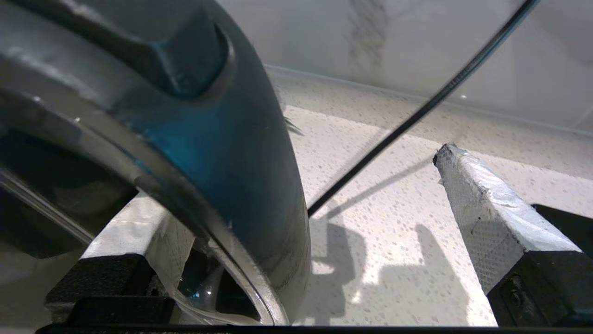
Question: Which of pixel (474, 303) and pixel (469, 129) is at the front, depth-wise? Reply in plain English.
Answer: In this photo, of pixel (474, 303) and pixel (469, 129), the one closer to the camera is pixel (474, 303).

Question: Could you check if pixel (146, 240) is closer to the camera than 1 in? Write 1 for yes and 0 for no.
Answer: 0

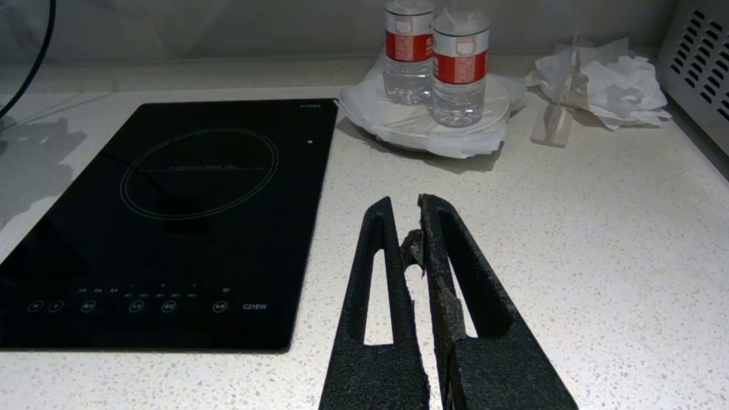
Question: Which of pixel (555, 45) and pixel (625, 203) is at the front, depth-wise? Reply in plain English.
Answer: In this photo, of pixel (555, 45) and pixel (625, 203), the one closer to the camera is pixel (625, 203).

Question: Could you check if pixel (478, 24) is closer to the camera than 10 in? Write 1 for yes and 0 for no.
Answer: 0

